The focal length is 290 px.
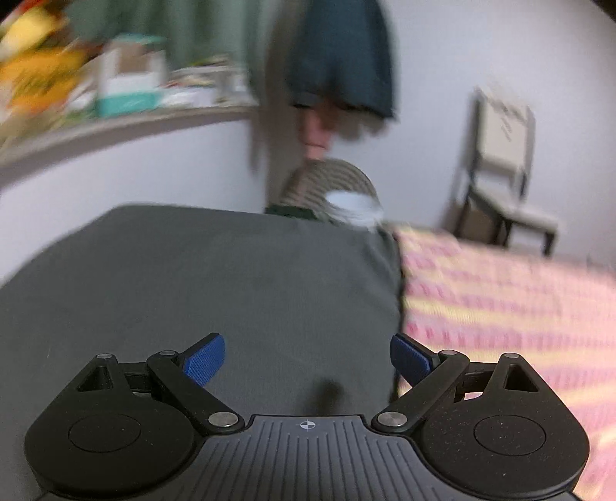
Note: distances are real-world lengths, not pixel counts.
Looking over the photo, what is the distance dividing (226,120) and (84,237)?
643 mm

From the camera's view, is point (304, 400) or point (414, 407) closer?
point (414, 407)

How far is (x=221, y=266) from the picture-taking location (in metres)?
0.28

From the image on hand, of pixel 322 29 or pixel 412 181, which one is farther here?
pixel 412 181

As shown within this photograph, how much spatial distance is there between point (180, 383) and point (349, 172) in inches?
56.41

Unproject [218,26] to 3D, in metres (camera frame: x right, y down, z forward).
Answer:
(-0.303, -0.797, 0.676)

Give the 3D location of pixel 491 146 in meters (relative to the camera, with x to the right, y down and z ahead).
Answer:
(0.895, -0.585, 1.117)

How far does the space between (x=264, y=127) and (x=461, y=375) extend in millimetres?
1303

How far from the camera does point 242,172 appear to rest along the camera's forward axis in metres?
1.04

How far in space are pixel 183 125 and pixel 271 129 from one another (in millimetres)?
781

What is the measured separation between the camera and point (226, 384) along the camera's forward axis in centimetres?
17.1

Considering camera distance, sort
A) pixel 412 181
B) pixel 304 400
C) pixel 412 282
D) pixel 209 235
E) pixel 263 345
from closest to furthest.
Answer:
pixel 304 400 → pixel 263 345 → pixel 412 282 → pixel 209 235 → pixel 412 181

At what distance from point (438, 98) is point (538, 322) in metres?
1.31

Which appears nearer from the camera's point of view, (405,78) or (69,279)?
(69,279)

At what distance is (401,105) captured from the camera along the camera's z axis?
118.6cm

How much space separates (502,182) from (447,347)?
146.5 centimetres

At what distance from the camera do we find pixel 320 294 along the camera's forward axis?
0.26 meters

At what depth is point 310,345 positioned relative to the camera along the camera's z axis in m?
0.21

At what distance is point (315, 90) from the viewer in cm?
76.5

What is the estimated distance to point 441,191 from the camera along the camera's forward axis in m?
1.37

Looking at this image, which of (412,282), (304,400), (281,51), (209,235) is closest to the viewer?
(304,400)

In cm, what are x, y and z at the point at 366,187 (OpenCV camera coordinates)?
(29.6, -39.8, 142.1)

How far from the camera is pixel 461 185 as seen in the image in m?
1.33
